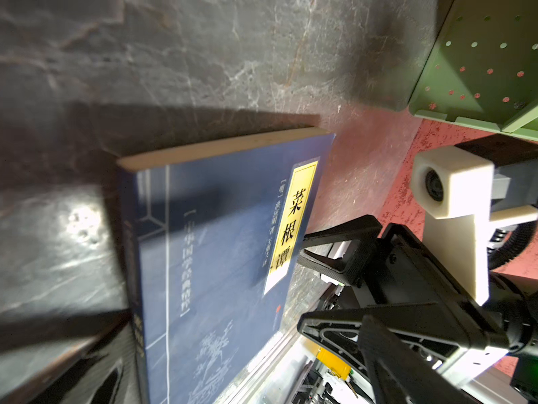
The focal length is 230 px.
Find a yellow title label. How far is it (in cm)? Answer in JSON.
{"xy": [303, 174], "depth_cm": 13.5}
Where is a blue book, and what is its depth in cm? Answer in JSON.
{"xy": [218, 201], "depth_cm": 8.4}
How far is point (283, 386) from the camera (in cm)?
52.8
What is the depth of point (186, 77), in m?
0.073
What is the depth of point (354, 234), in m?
0.195
